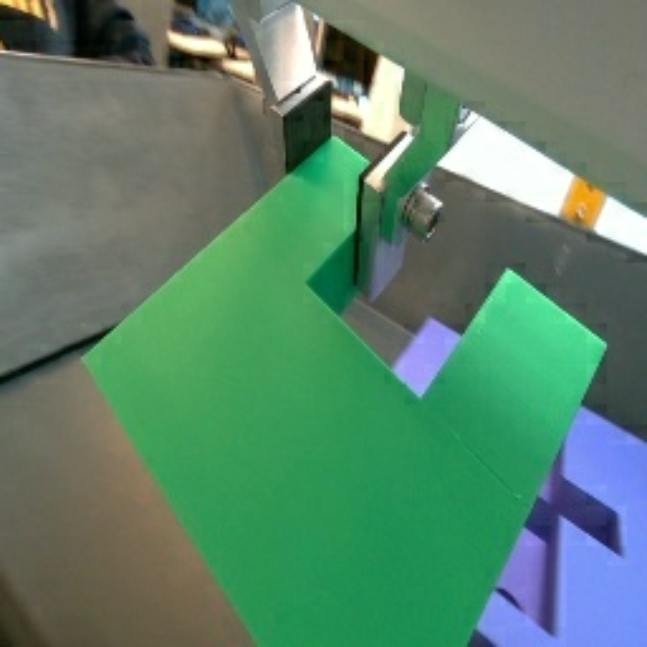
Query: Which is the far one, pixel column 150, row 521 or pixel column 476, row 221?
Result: Pixel column 476, row 221
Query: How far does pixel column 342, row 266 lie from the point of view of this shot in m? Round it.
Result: 0.13 metres
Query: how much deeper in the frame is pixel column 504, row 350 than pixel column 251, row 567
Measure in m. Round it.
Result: 0.02 metres
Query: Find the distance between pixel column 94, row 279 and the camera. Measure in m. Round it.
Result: 0.36 metres
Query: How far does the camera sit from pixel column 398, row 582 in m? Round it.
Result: 0.08 metres
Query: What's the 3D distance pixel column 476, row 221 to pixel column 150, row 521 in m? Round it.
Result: 0.39 metres
